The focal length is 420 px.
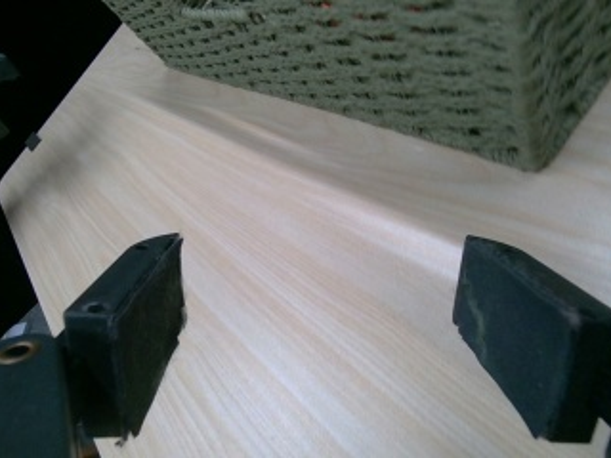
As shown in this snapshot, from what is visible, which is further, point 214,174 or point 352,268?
point 214,174

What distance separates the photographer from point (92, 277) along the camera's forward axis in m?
0.323

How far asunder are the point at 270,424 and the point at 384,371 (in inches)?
2.36

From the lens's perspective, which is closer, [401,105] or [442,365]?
[442,365]

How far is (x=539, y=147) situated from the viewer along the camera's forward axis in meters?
0.166

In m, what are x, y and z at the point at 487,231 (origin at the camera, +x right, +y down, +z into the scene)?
(0.076, 0.001, 0.179)

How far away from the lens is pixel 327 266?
0.697ft

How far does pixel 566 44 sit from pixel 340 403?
0.159 meters

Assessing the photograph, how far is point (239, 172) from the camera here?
283 millimetres

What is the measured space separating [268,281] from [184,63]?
0.819ft

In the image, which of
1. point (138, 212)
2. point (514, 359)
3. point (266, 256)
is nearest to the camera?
point (514, 359)

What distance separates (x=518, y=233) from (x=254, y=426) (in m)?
0.144

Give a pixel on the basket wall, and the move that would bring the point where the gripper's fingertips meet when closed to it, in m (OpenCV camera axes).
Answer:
(407, 67), offset (0.040, -0.073, 0.060)

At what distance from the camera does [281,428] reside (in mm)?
186

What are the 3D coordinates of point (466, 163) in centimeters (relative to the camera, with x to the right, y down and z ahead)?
(7.4, -3.1, 19.7)

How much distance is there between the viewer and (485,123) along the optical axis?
170mm

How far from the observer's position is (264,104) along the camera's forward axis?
304 mm

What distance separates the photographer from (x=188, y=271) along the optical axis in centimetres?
26.6
